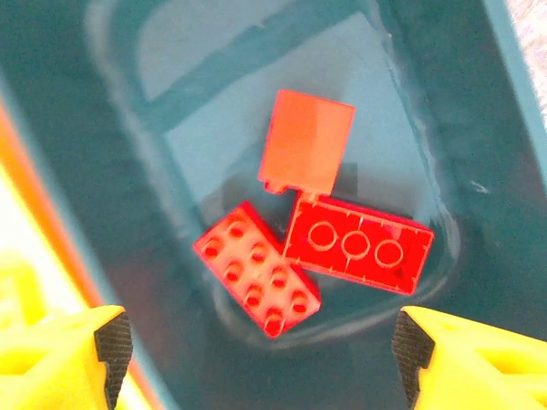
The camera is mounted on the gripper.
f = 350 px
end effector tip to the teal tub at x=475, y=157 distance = 0.111 meters
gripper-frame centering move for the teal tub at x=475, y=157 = right by 0.087 meters, up by 0.022 meters
